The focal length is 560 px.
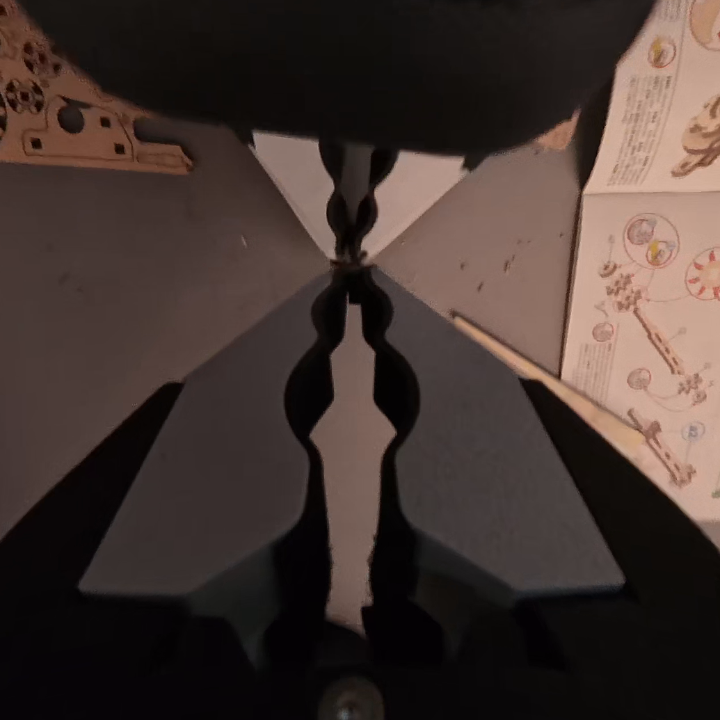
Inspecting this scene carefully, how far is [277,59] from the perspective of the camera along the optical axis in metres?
0.042

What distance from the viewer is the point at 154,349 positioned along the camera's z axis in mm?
234

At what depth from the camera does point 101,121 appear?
0.195 meters

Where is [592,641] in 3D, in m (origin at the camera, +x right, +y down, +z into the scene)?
(0.025, 0.029, 0.062)

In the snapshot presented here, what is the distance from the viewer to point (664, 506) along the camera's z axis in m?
0.075

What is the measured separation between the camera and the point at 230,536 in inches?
2.83

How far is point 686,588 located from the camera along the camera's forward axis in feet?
0.217

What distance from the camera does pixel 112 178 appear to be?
20.6 cm

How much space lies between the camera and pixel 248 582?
0.069 metres

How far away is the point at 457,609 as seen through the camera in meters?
0.072
